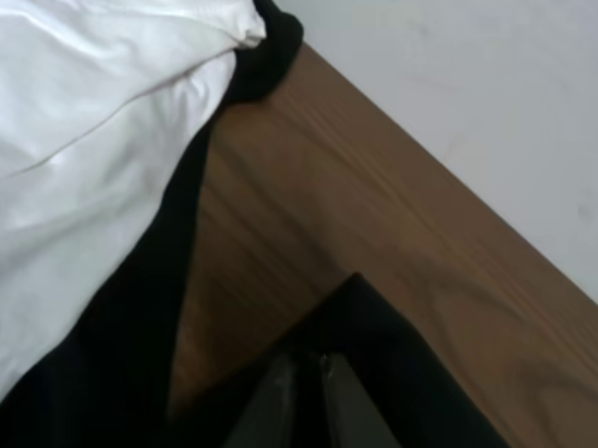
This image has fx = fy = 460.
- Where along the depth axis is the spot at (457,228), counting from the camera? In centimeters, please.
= 29.5
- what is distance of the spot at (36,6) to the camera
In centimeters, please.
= 19.3
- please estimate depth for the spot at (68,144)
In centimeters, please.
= 17.1
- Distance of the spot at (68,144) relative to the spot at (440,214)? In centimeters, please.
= 21.7
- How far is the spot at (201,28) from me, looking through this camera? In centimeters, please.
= 22.5
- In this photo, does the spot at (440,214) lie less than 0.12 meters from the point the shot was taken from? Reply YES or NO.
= NO
